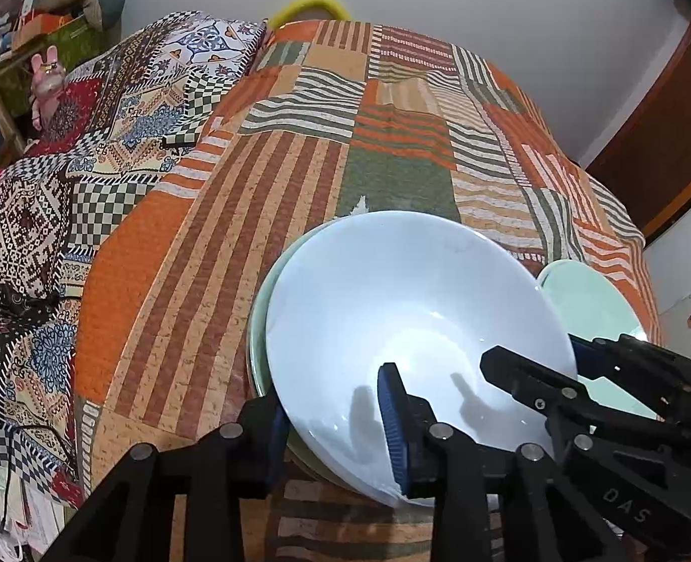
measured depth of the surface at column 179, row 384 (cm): 15.5
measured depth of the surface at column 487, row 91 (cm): 52.0
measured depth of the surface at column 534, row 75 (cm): 122.5
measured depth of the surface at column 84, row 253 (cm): 31.5
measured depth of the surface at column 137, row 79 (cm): 39.1
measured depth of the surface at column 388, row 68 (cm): 50.9
